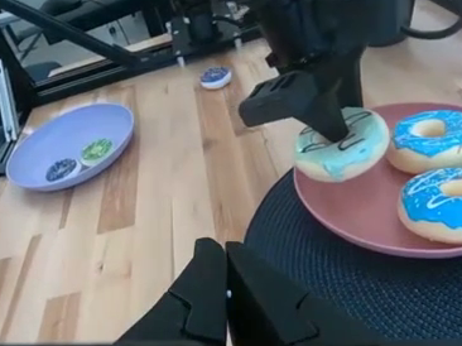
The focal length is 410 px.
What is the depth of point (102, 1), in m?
1.05
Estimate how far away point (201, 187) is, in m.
0.46
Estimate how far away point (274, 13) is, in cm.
30.8
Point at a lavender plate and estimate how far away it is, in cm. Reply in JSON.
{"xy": [95, 121], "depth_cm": 63.5}
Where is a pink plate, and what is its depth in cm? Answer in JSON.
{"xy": [352, 206], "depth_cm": 35.9}
